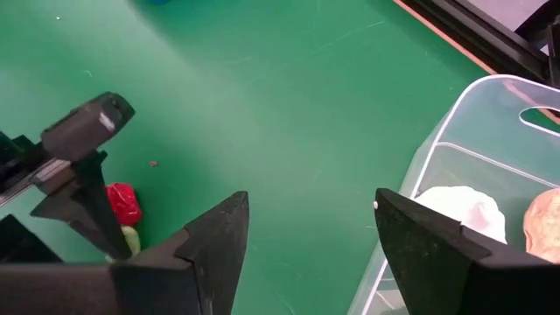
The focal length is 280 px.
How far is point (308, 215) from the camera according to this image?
214 mm

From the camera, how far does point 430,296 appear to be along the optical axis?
72mm

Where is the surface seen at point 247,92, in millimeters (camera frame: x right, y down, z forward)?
(-28, -56, 249)

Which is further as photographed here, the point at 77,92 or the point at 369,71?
the point at 77,92

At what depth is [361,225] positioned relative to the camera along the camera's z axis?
0.21 m

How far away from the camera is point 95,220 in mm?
179

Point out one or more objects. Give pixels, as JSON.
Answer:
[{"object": "clear plastic bin", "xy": [490, 122]}]

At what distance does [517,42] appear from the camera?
0.715ft

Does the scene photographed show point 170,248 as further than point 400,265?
No

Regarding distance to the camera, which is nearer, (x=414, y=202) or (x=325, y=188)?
(x=414, y=202)

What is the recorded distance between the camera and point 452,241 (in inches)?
2.59

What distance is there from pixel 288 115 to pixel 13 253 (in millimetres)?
208

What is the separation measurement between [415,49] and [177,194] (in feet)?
0.77

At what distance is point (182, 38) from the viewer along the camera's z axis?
27.4 cm

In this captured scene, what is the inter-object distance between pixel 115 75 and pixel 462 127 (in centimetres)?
30.0

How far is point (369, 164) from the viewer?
0.22m

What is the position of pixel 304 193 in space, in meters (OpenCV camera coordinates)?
(0.019, 0.029, 0.218)

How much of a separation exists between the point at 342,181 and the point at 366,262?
6.0 centimetres
